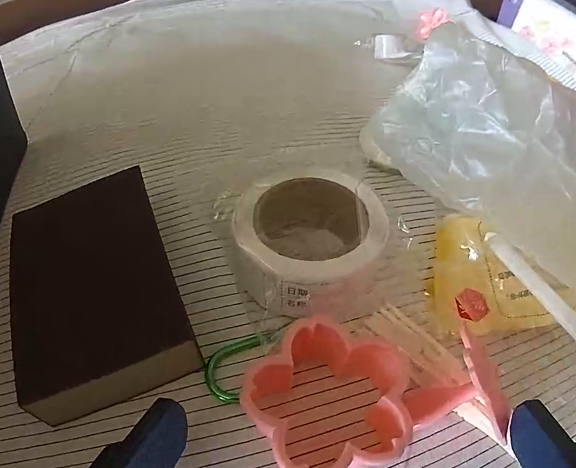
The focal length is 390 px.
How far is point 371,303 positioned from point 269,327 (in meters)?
0.043

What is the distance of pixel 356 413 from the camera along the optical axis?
12.5 centimetres

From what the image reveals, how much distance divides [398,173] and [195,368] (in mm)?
148

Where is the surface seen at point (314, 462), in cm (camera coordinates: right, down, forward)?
(0.7, 7.6, 11.4)

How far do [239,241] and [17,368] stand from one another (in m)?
0.098

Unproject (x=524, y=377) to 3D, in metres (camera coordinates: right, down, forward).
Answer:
(0.099, 0.058, 0.133)

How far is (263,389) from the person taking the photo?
12.2cm

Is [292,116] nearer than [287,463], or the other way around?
[287,463]

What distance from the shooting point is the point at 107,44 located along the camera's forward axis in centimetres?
34.2

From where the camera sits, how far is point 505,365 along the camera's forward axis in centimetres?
13.6

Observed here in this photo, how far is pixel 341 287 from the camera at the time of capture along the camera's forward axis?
140 mm

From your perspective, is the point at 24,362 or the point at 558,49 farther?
the point at 558,49

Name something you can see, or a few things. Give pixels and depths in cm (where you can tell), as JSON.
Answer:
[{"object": "pink flower-shaped cutter", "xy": [329, 401], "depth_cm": 12.8}, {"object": "brown block", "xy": [92, 294], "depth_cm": 13.0}, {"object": "clear plastic bag", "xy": [512, 143]}, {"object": "tape roll", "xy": [310, 242], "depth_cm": 15.5}, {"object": "yellow packet", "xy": [482, 275], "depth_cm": 15.7}, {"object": "green clip", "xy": [226, 370], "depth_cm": 13.7}]

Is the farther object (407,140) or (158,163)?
(158,163)

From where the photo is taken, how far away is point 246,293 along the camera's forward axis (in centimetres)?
15.9

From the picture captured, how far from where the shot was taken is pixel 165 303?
0.423 ft

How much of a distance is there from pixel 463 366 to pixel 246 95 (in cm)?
22.0

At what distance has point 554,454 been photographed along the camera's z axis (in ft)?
0.201
